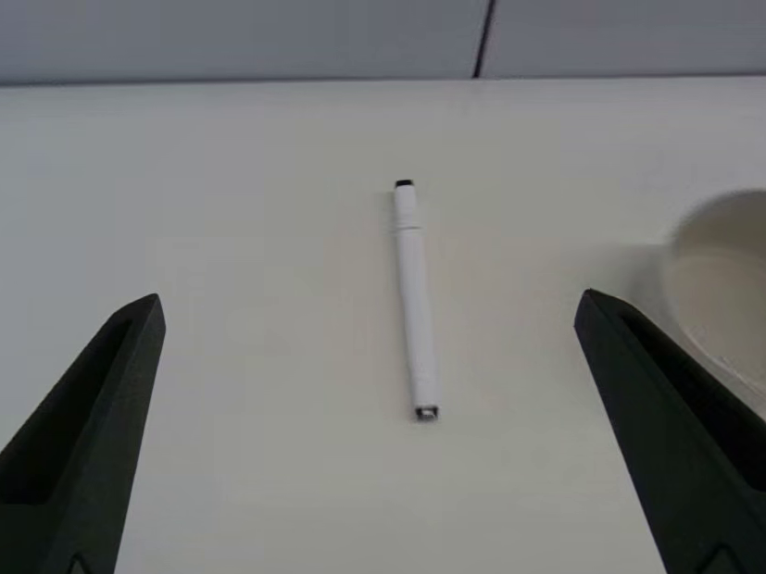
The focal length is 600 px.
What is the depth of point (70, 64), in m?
0.43
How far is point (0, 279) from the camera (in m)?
0.39
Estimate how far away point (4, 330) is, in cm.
37.9
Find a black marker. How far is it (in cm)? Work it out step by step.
Location: (417, 305)
Edge pixels: (402, 179), (427, 420)
Span in the image = √((427 - 402)² + (420 - 179)²) = 242 px
True span ≈ 15.3 cm
Distance = focal length × true span / span in the image = 600 × 15.3 / 242 = 37.9 cm
